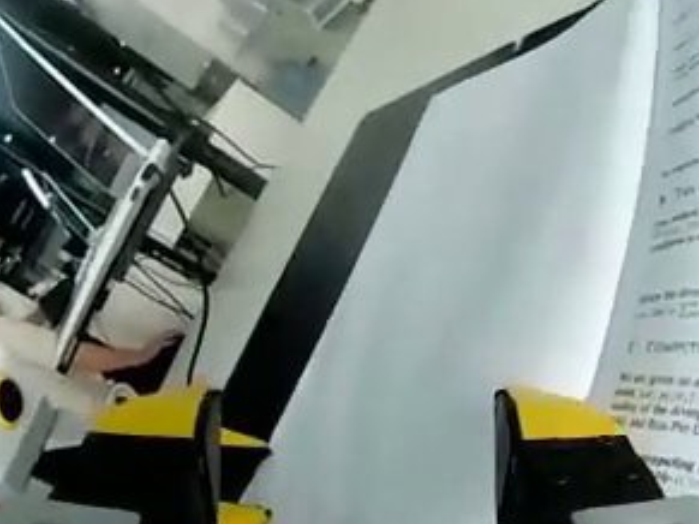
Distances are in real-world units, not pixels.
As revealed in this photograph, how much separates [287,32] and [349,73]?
128.48 inches

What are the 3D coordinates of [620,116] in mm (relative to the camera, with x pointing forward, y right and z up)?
(163, 101, 50)

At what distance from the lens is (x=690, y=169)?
0.415ft

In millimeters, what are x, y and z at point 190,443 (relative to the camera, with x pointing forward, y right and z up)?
(87, -29, -34)

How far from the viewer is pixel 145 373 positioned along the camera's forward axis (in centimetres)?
151.5

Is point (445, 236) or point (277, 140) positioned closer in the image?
point (445, 236)

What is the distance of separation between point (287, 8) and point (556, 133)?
138.39 inches

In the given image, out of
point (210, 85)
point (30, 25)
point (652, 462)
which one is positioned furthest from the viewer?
point (210, 85)

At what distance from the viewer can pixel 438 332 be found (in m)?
0.202

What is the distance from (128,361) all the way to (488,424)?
157.3 cm

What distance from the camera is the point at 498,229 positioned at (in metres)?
0.202

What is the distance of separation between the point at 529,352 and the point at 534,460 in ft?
0.254

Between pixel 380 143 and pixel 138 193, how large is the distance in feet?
0.851

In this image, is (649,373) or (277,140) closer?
(649,373)

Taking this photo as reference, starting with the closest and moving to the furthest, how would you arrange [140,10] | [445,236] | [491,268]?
[491,268] → [445,236] → [140,10]

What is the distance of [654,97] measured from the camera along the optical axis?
150 millimetres

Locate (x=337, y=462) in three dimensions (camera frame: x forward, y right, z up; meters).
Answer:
(0.210, -0.005, -0.088)

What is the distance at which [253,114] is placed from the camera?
6.253 ft

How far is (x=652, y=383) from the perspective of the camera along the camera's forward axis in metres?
0.111

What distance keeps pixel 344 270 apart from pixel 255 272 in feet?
0.539

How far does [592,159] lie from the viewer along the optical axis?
0.553 feet

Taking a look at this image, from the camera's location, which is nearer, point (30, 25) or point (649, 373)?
point (649, 373)

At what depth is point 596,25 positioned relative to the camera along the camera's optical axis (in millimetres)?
202
